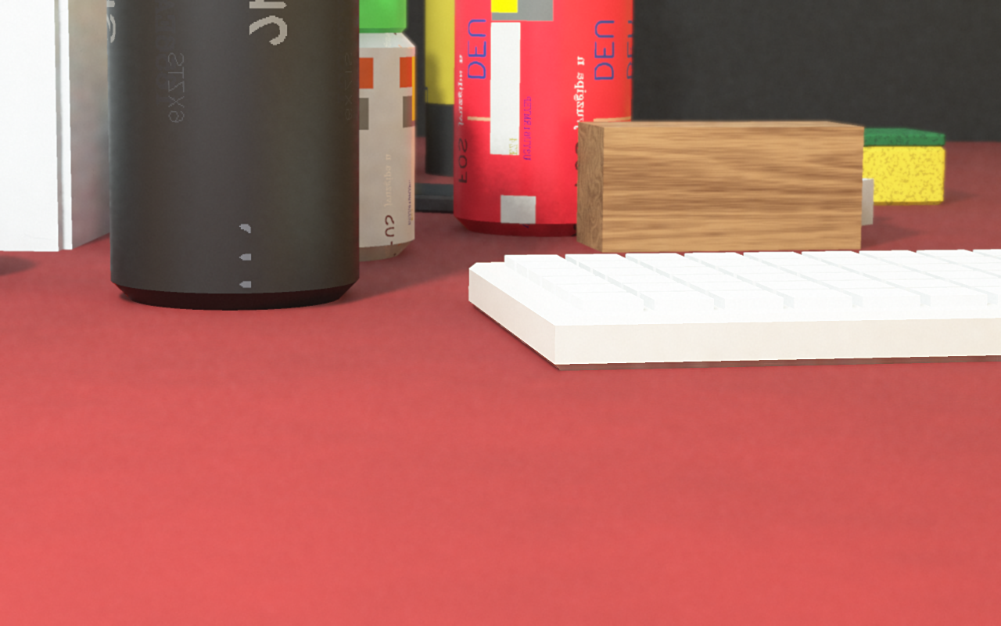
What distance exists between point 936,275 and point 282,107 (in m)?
0.20

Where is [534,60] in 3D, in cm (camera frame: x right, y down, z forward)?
(1.4, -10.1, 91.9)

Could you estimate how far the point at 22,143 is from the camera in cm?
86.0

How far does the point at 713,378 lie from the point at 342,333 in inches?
4.88

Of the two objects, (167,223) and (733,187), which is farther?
(733,187)

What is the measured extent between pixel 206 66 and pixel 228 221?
47mm

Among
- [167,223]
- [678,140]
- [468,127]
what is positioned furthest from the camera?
[468,127]

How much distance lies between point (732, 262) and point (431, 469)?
0.812 feet

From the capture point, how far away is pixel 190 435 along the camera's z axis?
49.5cm

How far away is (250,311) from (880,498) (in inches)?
11.95

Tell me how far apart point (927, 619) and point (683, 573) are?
0.146 feet

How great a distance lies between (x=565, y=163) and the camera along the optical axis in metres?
0.93

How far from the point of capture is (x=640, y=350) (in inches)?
23.21

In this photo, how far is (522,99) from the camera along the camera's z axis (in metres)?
0.92

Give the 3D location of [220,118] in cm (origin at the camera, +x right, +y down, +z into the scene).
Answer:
(-8.4, -5.8, 68.6)

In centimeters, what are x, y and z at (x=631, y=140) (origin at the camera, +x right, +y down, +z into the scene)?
(5.0, -6.6, 87.2)

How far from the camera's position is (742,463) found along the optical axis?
469 millimetres

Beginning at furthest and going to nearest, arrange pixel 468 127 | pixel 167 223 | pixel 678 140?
pixel 468 127, pixel 678 140, pixel 167 223

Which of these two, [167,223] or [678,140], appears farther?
[678,140]

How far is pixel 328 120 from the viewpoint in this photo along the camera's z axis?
70.2 centimetres

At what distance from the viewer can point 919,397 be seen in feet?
1.81

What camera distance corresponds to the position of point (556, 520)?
1.363ft

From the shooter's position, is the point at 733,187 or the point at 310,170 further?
the point at 733,187
